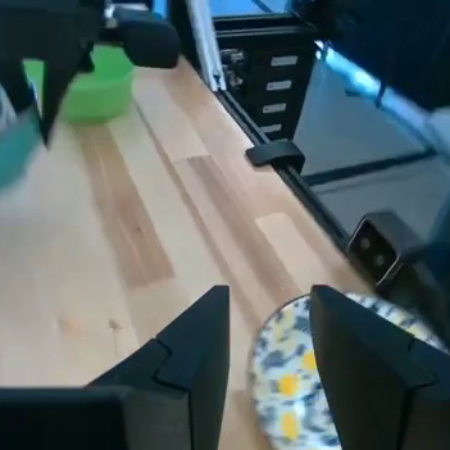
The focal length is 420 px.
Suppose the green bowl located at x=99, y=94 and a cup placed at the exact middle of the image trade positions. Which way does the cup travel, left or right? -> left
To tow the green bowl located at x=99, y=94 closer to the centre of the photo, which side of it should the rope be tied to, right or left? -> right
